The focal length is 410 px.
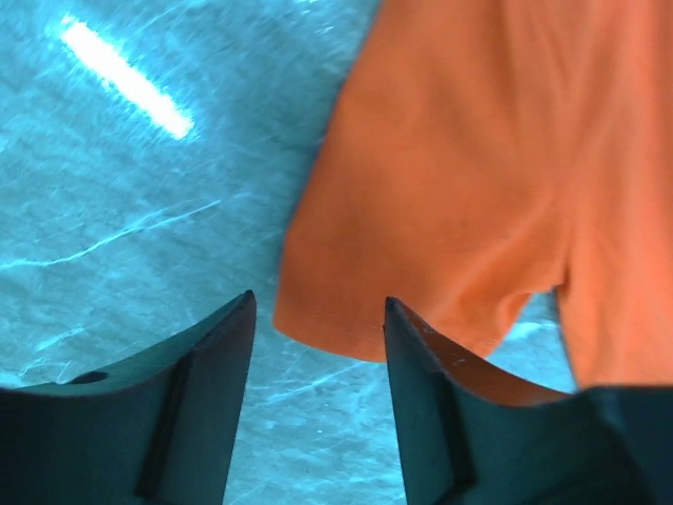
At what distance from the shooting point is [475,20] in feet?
0.53

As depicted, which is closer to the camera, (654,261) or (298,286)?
(298,286)

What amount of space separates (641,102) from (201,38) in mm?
198

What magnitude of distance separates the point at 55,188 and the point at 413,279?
16.7cm

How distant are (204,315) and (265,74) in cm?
12.1

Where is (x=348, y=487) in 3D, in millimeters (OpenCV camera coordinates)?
(11, 180, 316)

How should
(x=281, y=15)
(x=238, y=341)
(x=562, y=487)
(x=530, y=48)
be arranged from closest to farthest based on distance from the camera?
(x=562, y=487)
(x=238, y=341)
(x=281, y=15)
(x=530, y=48)

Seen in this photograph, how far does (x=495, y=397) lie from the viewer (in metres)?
0.06

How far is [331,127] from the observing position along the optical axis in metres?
0.17

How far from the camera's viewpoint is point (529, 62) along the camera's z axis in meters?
0.17

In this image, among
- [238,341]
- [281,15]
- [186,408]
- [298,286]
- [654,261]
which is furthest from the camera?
[654,261]

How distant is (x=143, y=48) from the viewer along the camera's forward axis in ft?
0.48

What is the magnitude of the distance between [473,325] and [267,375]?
0.12 m

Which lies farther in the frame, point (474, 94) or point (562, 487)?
point (474, 94)

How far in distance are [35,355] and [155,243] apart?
9.2cm

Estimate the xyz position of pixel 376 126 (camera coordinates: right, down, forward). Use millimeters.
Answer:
(18, -55, 176)

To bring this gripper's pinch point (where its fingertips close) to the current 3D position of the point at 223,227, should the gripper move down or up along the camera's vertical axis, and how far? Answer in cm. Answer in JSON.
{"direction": "up", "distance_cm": 3.0}

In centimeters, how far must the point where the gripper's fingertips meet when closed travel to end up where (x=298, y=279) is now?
5.8

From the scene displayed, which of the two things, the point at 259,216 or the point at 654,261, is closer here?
the point at 259,216

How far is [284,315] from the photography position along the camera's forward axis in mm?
216

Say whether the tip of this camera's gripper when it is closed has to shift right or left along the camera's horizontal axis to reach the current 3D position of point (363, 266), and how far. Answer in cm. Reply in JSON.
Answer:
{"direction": "right", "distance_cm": 2.0}

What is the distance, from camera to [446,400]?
0.07 metres

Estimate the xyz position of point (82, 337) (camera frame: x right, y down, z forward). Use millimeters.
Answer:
(-128, 41, 206)

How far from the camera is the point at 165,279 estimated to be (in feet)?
0.65

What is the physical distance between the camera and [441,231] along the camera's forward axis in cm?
20.4

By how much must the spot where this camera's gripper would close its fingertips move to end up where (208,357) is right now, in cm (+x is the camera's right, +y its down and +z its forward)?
(-2.3, 0.6, -5.5)

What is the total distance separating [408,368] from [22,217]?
0.17 m
